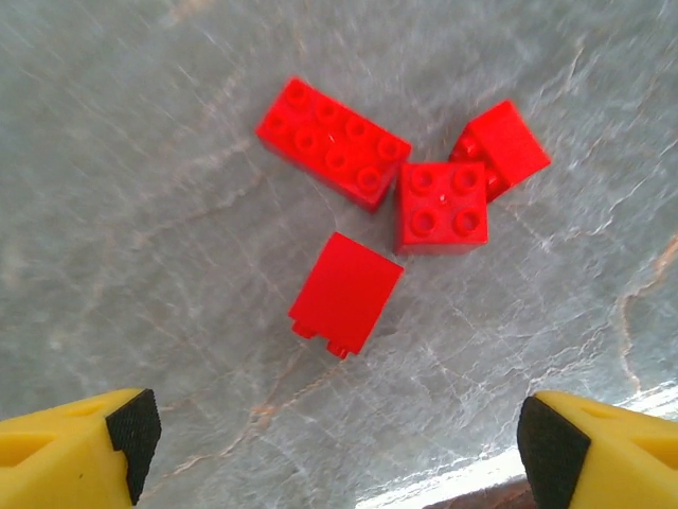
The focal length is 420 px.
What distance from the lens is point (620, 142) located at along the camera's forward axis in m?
0.193

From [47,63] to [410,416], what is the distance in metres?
0.255

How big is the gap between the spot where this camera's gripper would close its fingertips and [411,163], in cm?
10.1

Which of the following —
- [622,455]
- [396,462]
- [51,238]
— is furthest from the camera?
[51,238]

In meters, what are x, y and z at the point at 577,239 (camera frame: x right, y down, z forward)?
(0.112, -0.007, 0.189)

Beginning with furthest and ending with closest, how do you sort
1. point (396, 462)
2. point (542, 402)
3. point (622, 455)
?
1. point (396, 462)
2. point (542, 402)
3. point (622, 455)

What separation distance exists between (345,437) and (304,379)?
0.032 metres

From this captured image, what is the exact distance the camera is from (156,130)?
0.208 meters

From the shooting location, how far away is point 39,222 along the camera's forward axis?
207mm

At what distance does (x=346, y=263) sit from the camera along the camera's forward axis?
0.163 metres

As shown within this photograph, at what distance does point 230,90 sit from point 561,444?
0.656ft

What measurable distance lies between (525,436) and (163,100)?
0.694 feet

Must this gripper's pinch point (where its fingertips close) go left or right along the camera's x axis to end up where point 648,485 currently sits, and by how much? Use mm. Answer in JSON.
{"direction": "right", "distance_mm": 43}

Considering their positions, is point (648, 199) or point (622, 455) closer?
point (622, 455)

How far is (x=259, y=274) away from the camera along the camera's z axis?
197mm

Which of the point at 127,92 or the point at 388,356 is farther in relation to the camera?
the point at 127,92

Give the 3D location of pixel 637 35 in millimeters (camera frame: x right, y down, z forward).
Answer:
(145, -105, 198)

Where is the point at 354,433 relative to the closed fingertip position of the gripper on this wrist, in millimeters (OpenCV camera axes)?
(8, 45, 93)

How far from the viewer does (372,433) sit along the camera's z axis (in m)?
0.186

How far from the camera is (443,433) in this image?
7.24 inches

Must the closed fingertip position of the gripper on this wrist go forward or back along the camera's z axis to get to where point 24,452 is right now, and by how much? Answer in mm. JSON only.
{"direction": "back", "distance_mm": 24}

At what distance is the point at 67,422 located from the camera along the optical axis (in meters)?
0.072

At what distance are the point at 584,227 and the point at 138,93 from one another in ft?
0.744

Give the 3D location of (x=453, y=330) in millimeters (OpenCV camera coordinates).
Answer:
(54, 34, 188)

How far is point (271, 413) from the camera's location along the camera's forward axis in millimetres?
190

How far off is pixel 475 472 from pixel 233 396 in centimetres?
11.3

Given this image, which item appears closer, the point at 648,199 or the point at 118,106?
the point at 648,199
